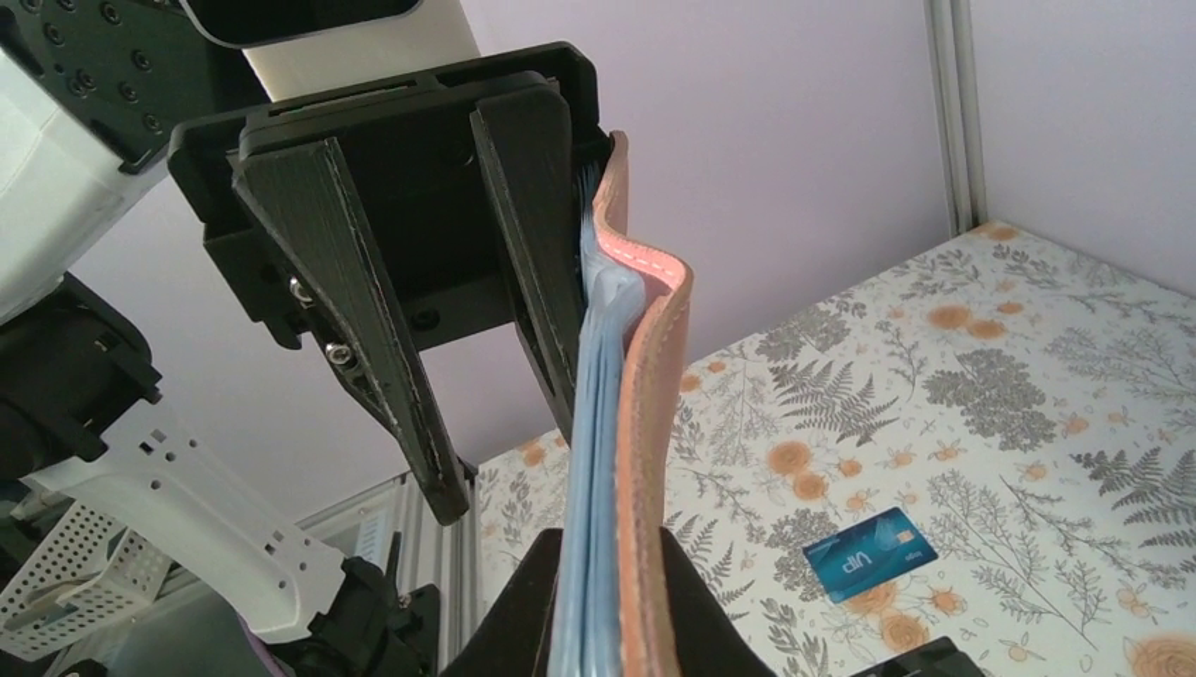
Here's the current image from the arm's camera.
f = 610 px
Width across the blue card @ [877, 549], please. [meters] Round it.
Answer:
about 0.05 m
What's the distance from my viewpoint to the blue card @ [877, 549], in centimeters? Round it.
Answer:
about 47 cm
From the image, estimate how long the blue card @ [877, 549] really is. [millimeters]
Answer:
about 85 mm
